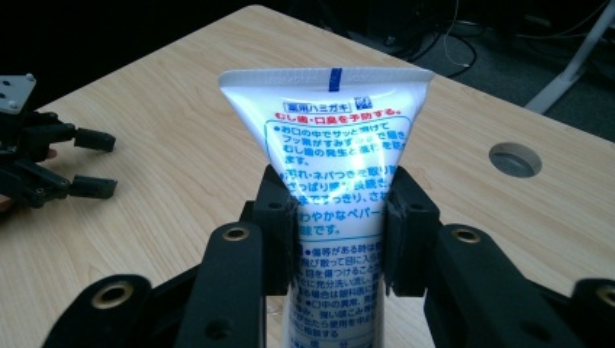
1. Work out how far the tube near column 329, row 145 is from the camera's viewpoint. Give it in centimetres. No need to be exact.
approx. 9 cm
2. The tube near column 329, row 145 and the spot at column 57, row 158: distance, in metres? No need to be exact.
approx. 0.45 m
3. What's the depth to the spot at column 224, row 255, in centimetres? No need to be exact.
approx. 6 cm
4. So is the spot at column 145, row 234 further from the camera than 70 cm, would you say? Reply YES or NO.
NO
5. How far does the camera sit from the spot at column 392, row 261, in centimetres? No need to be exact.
approx. 8 cm
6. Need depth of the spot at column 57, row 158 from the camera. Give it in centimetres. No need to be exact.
approx. 40 cm
